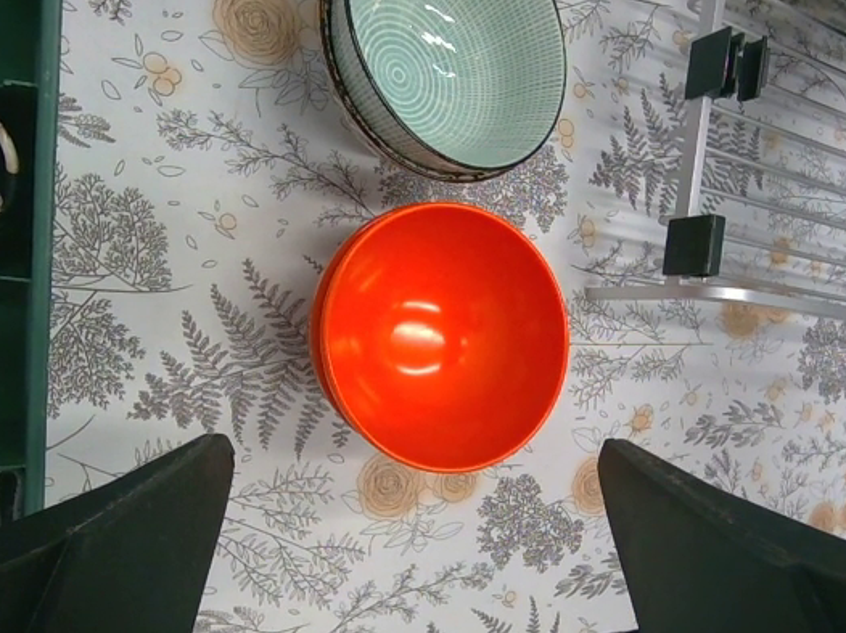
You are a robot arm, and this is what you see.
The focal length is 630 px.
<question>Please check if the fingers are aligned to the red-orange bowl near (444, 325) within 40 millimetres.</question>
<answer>No.</answer>
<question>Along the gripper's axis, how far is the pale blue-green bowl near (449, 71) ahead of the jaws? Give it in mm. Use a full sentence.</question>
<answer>Along the gripper's pointing direction, the pale blue-green bowl near (449, 71) lies ahead of the fingertips by 223 millimetres.</answer>
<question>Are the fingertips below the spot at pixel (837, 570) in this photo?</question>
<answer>No.</answer>
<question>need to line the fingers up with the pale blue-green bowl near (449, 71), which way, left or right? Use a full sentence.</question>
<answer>Horizontally, the pale blue-green bowl near (449, 71) is offset from the gripper to the right.</answer>
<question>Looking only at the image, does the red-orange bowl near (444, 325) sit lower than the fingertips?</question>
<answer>No.</answer>
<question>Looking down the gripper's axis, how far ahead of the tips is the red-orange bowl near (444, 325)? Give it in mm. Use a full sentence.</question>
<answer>Along the tool axis, the red-orange bowl near (444, 325) sits beyond the tool tip by 136 millimetres.</answer>
